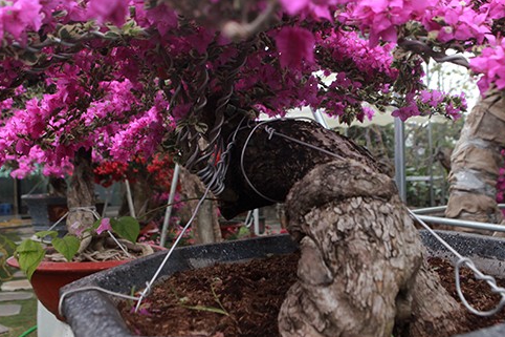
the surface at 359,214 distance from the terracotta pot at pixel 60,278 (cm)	106
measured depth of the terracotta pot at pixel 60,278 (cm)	203
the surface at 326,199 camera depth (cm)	144
